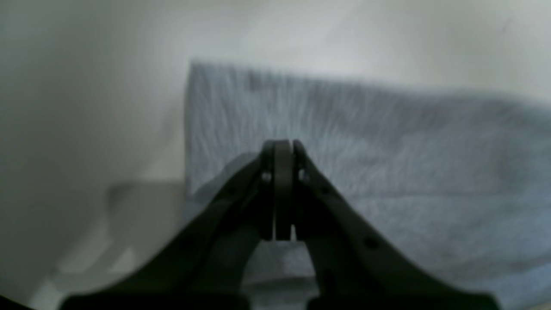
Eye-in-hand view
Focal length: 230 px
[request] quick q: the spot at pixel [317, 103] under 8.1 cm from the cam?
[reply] No
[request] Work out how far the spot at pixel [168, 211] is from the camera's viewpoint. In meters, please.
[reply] 0.163 m
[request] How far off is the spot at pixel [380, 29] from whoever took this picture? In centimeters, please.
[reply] 16.1 cm
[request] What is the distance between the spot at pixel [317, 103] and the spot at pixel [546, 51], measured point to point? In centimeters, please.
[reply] 17.5 cm
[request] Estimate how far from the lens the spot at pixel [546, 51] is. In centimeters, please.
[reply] 16.7 cm
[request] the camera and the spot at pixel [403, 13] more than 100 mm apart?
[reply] Yes
